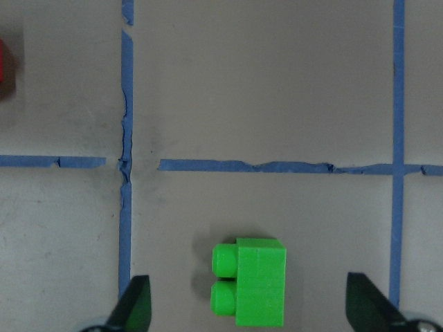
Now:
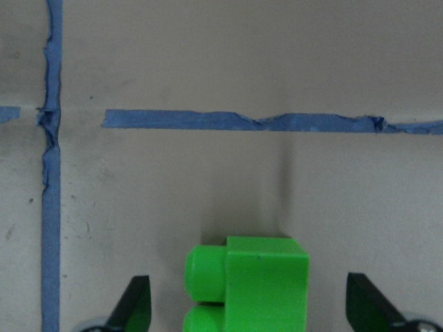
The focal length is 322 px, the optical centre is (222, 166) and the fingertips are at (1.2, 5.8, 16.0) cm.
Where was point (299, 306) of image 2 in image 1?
[280, 279]
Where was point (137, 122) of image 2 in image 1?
[180, 167]
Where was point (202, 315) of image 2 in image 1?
[223, 286]
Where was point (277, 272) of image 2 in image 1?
[268, 259]
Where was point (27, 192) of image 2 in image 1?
[110, 211]
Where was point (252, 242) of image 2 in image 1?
[252, 241]
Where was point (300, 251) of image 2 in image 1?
[281, 246]
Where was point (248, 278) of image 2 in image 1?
[250, 263]
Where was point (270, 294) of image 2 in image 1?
[263, 272]
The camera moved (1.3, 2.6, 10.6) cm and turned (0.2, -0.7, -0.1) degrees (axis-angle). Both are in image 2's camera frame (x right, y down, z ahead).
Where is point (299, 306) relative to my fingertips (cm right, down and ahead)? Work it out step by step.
In image 1: (280, 279)
Lens distortion: small
With the camera's turn undone = (280, 279) rotated by (-0.2, 0.7, 0.1) degrees = (284, 281)
Shift in y = 281 - 306 = -25 px
Pixels from centre = 281 - 166 = 115 px
Depth = (focal length · move down - pixels from centre · move ahead) / shift = (322 · 2.6 - 115 · 10.6) / (-25) = (837.2 - 1219) / (-25) = -381.8 / (-25) = 15.3 cm
Right of the camera = (x - centre x) · depth / focal length = (299 - 222) · 15.3 / 322 = 3.7 cm
Down from the camera = (y - centre y) · depth / focal length = (306 - 166) · 15.3 / 322 = 6.7 cm
Offset = (right, down, depth) - fingertips = (3.7, 6.7, 15.3) - (1.2, 5.8, 16.0) = (2.5, 0.9, -0.7) cm
If I closed now, would that point be between the fingertips? maybe
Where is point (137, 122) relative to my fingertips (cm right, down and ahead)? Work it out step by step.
In image 1: (180, 167)
Lens distortion: small
With the camera's turn undone = (180, 167) rotated by (-0.2, 0.7, 0.1) degrees = (184, 168)
Shift in x = 184 - 137 = 47 px
Pixels from centre = 184 - 222 = -38 px
Depth = (focal length · move right - pixels from centre · move ahead) / shift = (322 · 1.3 - (-38) · 10.6) / 47 = (418.6 - (-402.8)) / 47 = 821.4 / 47 = 17.5 cm
Right of the camera = (x - centre x) · depth / focal length = (137 - 222) · 17.5 / 322 = -4.6 cm
Down from the camera = (y - centre y) · depth / focal length = (122 - 166) · 17.5 / 322 = -2.4 cm
Offset = (right, down, depth) - fingertips = (-4.6, -2.4, 17.5) - (1.2, 5.8, 16.0) = (-5.8, -8.2, 1.5) cm
If I closed now, would that point be between the fingertips? no
